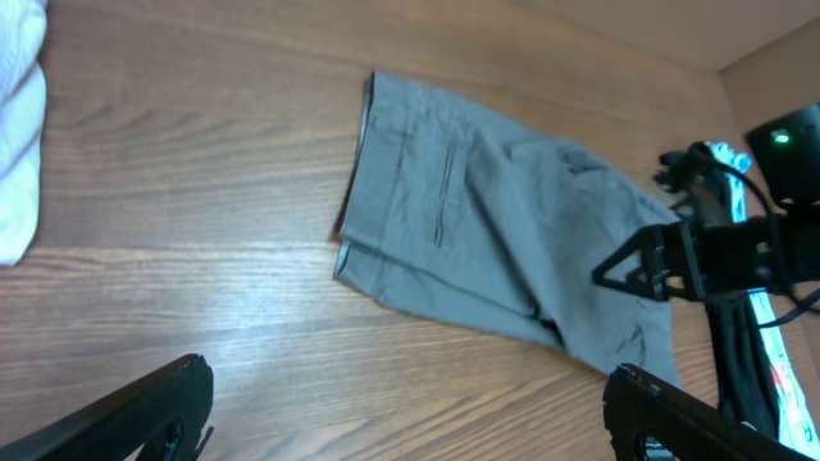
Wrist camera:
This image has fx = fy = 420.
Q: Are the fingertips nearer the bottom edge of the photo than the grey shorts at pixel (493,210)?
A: Yes
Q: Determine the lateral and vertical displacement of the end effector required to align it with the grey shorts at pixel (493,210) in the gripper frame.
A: 9.6 centimetres right, 11.9 centimetres down
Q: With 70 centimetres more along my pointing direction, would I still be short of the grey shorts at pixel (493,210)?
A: No
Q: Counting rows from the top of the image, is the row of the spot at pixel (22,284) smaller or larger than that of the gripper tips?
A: Smaller
